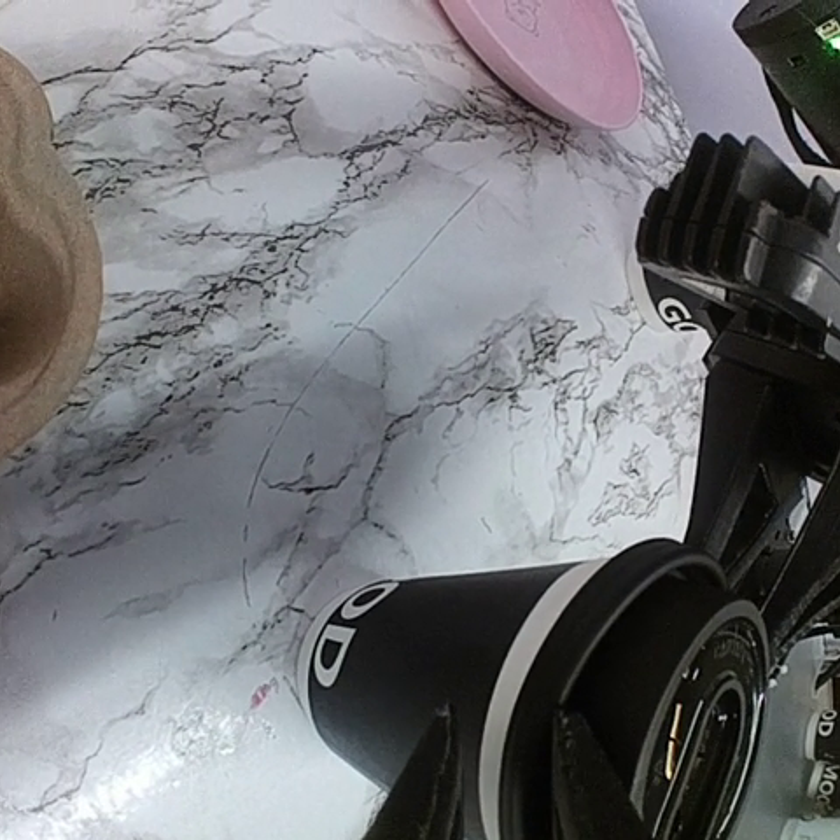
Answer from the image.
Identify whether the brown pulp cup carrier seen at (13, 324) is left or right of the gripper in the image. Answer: left
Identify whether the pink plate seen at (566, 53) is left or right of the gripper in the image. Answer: right
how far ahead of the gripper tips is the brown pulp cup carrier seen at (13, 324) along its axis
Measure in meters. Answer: 0.046 meters
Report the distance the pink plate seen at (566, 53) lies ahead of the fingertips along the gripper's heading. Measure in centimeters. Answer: 34.1 centimeters
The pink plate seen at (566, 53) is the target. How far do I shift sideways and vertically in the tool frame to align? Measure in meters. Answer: right 0.040 meters, up 0.174 meters
